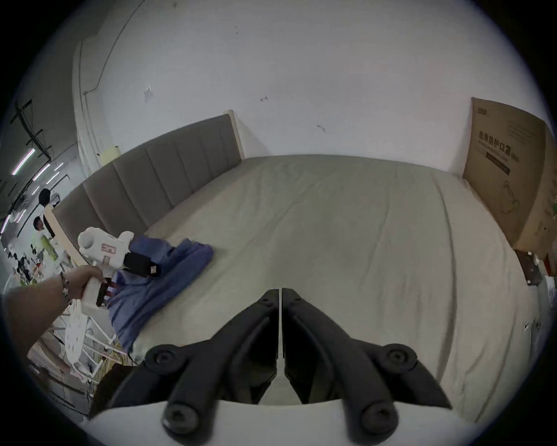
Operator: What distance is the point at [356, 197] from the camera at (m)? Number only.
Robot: 0.496
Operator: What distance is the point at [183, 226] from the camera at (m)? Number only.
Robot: 0.544
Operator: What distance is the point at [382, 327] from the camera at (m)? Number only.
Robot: 0.199
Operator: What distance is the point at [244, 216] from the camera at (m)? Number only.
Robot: 0.517
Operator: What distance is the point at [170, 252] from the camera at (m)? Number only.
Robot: 0.399
